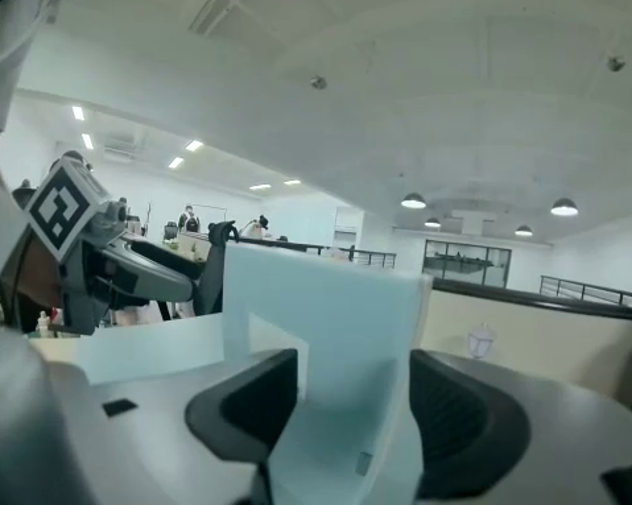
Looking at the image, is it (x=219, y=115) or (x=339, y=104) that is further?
(x=339, y=104)

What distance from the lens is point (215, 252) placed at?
1.211 m

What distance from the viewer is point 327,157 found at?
3.444 meters

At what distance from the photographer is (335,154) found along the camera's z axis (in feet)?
11.228

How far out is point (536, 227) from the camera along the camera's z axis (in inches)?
139.13

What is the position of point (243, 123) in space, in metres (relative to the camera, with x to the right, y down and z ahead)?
(-1.023, -1.706, 2.368)

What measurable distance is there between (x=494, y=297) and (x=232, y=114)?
10.121ft

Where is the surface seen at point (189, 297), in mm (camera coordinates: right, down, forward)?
(-124, 43, 181)

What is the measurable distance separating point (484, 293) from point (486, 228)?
6.407 meters

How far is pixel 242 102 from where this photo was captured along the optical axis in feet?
7.293

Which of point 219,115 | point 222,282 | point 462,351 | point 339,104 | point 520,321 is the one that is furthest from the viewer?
point 339,104

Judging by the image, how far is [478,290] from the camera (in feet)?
1.542

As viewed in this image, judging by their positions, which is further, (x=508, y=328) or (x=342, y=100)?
(x=342, y=100)

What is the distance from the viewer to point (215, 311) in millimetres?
990

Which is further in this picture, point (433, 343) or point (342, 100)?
point (342, 100)

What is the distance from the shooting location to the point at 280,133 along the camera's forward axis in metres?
2.773

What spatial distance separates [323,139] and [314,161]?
461 millimetres

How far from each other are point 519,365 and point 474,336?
0.770 ft

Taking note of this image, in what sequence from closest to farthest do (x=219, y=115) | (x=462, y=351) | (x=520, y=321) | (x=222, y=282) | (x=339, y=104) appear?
(x=520, y=321) < (x=462, y=351) < (x=222, y=282) < (x=219, y=115) < (x=339, y=104)

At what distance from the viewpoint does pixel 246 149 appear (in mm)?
2553

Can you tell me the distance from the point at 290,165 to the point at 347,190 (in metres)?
1.623

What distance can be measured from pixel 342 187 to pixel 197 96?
122.87 inches

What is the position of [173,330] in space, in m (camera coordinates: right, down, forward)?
(-0.479, 0.253, 0.585)
